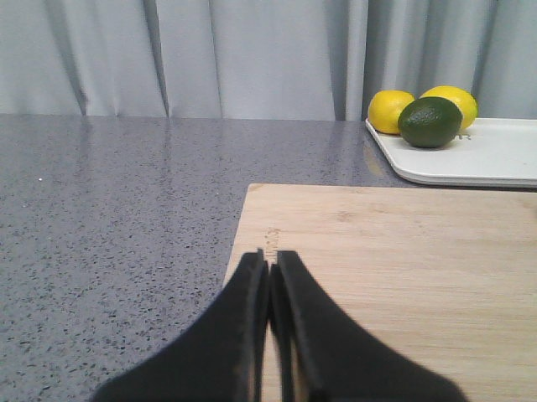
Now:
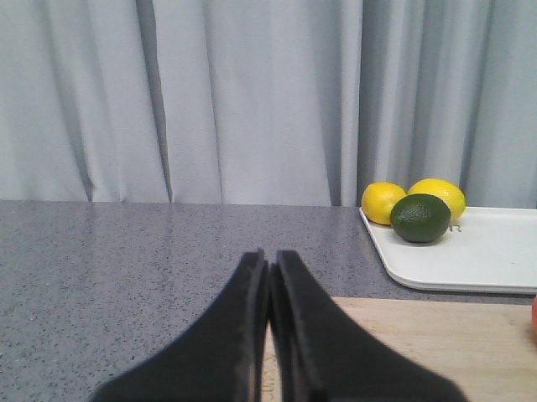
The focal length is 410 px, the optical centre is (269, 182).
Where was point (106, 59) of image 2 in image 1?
out of view
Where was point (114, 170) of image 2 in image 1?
[107, 82]
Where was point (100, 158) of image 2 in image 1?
[92, 69]
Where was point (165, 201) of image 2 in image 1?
[162, 115]
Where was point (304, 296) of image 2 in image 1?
on the gripper
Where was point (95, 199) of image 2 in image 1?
[88, 113]
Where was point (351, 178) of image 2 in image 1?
[357, 90]
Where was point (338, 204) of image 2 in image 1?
[343, 118]
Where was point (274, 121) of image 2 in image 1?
[276, 26]
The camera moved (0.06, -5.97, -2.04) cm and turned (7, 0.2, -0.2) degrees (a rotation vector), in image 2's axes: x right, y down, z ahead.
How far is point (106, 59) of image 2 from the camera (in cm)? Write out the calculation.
In image 1: out of view, so can't triangulate
Depth by eye ~ 64.1 cm
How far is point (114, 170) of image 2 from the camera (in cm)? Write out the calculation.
In image 1: (107, 82)
Lens distortion: small
Without the rotation = (107, 82) rotated by (-7, -0.2, 0.2) degrees = (109, 133)
Shift in y = 133 - 170 = -37 px
Pixels from centre = 133 - 182 = -49 px
Depth = (focal length * move down - pixels from centre * move ahead) / shift = (410 * (-5.97) - (-49) * (-2.04)) / (-37) = (-2447.7 - 99.96) / (-37) = -2547.66 / (-37) = 68.9 cm
